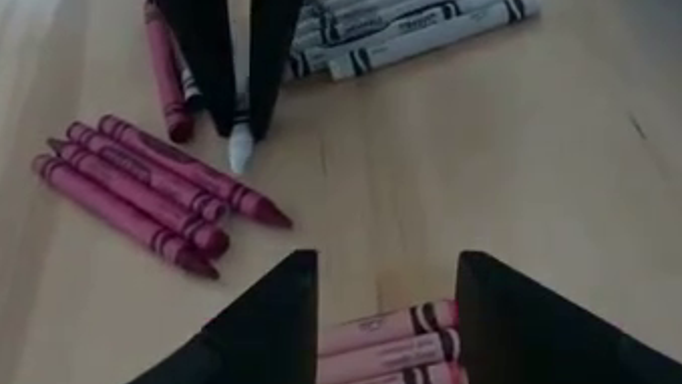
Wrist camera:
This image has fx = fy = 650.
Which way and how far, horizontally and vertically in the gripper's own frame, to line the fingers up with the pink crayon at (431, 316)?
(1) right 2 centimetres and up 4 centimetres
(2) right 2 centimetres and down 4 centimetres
2

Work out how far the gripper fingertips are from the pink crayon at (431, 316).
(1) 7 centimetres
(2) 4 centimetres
1

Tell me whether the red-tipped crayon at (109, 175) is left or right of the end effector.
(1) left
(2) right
1

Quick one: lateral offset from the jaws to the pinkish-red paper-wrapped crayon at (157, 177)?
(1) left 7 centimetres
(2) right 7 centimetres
1

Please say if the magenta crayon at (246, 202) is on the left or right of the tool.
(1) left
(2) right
1

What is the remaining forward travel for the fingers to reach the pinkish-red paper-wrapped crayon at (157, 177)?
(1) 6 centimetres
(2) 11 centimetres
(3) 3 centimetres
2

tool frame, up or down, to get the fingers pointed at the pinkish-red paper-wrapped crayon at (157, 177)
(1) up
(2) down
2

